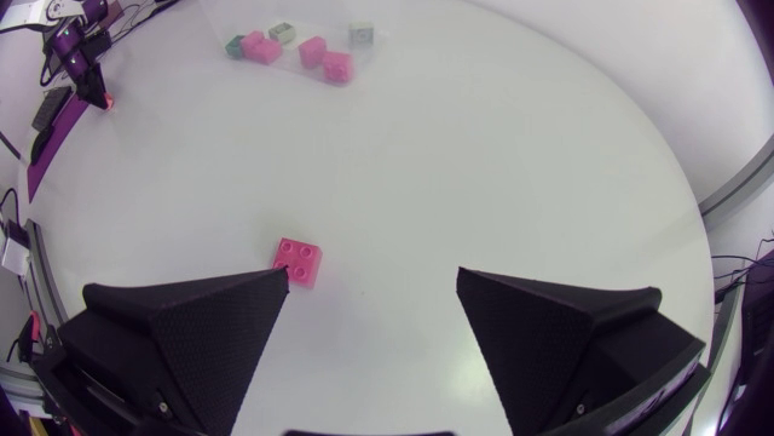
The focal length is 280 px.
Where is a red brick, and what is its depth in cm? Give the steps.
Location: (298, 263)
Edge pixels: (291, 282), (301, 243)
Size in pixels = √((301 - 291)² + (282 - 243)²) = 40 px
Real size ≈ 3.0 cm
Distance = focal length × real size / size in pixels = 280 × 3.0 / 40 = 21.0 cm
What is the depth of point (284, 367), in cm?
17.9
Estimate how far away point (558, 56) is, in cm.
39.2
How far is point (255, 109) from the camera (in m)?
0.292
